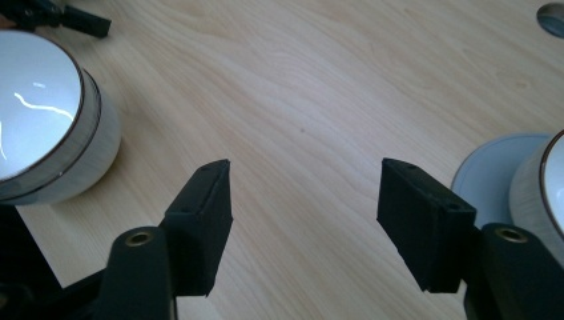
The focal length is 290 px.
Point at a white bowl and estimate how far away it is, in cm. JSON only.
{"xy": [59, 123], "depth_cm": 19.1}
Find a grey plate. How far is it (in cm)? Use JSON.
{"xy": [488, 168], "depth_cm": 24.7}
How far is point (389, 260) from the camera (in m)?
0.229
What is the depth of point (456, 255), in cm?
7.1
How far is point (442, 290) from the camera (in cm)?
7.5
